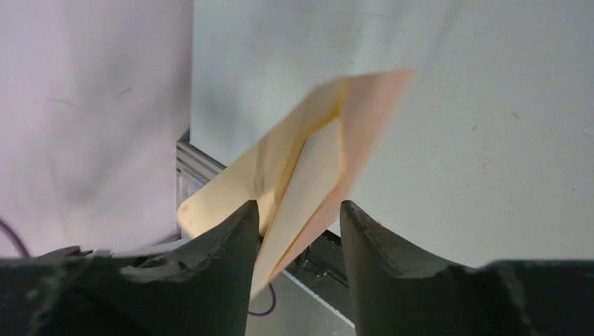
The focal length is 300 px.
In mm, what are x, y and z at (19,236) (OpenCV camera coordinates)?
(-504, 120, 537)

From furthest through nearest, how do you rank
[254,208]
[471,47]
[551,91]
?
1. [471,47]
2. [551,91]
3. [254,208]

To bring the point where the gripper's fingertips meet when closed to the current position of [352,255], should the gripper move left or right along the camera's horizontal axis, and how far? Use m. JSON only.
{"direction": "right", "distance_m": 0.021}

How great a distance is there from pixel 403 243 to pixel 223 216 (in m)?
0.09

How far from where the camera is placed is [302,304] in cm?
56.5

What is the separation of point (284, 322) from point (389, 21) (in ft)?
1.88

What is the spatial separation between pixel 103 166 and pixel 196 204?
57.1 centimetres

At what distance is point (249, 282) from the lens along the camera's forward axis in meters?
0.12

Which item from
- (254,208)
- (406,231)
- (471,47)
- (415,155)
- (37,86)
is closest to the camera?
(254,208)

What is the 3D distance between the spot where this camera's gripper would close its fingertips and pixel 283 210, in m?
0.02

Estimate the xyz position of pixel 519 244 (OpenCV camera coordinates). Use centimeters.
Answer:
(23.2, 7.9, 31.4)

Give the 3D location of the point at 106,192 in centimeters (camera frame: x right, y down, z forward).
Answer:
(-40.6, 4.8, 62.8)

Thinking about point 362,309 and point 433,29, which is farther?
point 433,29

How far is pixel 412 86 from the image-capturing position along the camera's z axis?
345 millimetres

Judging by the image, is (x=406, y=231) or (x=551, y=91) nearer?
(x=551, y=91)

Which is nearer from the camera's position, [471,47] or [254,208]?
[254,208]

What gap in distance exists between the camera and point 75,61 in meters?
0.50

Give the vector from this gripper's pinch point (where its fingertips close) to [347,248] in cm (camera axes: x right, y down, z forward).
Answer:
(2.1, 1.7, -2.0)

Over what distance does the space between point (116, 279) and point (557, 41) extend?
0.35 meters

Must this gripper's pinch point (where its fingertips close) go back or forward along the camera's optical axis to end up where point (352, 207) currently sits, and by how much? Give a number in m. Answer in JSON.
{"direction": "back", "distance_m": 0.022}

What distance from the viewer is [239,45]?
1.665 ft

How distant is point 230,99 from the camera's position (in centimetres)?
55.7

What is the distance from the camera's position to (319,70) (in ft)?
1.37

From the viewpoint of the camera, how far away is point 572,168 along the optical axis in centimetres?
27.2

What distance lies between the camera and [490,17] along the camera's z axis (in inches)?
11.15

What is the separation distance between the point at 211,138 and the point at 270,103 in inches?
7.63
